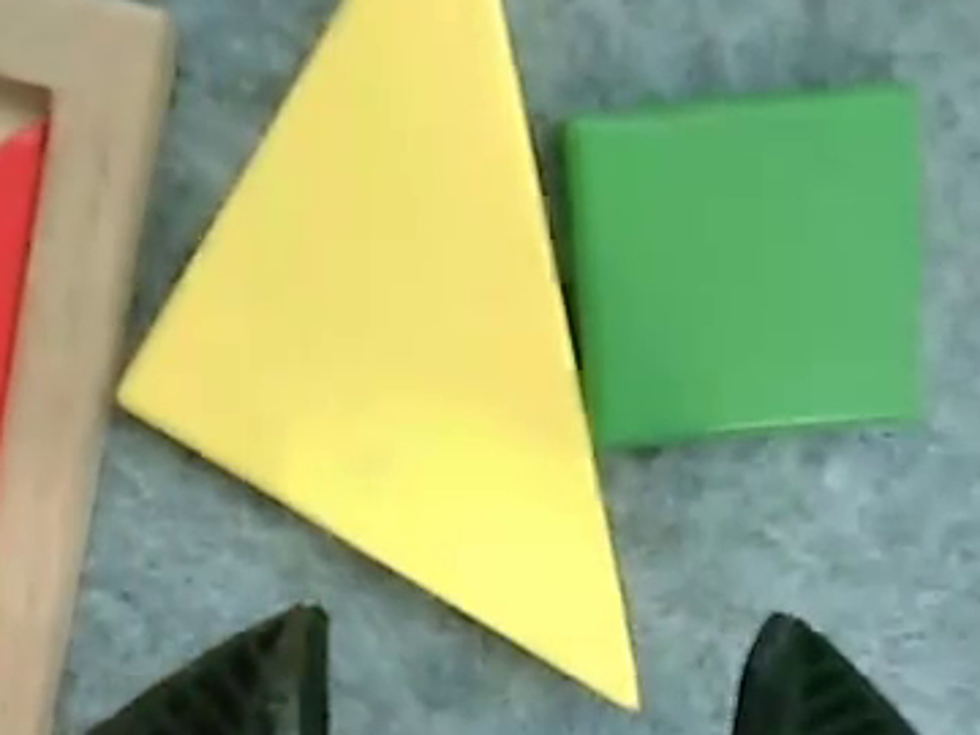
Width-wise, the green square seen at (744, 262) comes in at thirty-six millimetres.
The green square seen at (744, 262) and the large yellow triangle seen at (404, 363) are thirty-seven millimetres apart.
The distance from the camera to the green square seen at (744, 262) is one hundred twenty-seven millimetres.
